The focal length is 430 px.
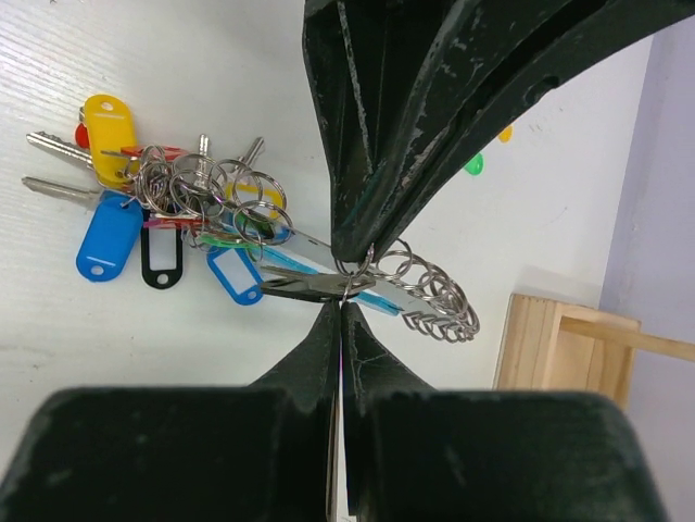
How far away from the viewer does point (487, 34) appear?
0.08 meters

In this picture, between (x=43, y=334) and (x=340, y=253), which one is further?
(x=43, y=334)

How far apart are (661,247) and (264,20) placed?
0.59 m

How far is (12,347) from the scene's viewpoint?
20.5cm

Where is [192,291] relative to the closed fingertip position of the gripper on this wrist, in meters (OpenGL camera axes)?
(-0.091, -0.001, -0.105)

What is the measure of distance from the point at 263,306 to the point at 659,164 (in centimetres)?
60.8

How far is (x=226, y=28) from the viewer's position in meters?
0.25

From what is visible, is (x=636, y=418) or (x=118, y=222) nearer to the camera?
(x=118, y=222)

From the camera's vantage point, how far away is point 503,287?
1.466ft

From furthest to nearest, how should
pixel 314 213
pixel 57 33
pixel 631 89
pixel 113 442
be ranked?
pixel 631 89 > pixel 314 213 > pixel 57 33 > pixel 113 442

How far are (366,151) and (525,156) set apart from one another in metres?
0.38

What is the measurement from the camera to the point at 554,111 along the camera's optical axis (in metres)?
0.47

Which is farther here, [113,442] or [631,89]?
[631,89]

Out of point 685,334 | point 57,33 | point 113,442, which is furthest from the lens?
point 685,334

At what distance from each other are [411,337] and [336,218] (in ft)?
0.80

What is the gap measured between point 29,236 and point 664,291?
2.229 feet

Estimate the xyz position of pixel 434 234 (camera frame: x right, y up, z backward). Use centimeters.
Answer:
(7.7, 2.5, -37.5)

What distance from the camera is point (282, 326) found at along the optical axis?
29.3 centimetres

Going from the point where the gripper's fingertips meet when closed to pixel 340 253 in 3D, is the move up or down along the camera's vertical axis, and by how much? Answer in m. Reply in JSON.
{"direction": "up", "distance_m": 0.020}

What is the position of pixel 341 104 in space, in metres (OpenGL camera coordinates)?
(-0.002, 0.052, -0.139)

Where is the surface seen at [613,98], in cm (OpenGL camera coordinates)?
(35.1, 21.6, -55.4)

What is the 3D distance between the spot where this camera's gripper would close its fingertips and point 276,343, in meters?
0.15

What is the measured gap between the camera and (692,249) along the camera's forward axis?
1.786 ft

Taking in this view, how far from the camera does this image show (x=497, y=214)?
42.8 centimetres

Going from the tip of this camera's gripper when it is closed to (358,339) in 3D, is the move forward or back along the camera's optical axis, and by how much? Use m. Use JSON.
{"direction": "back", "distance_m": 0.043}

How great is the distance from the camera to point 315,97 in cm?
13.9
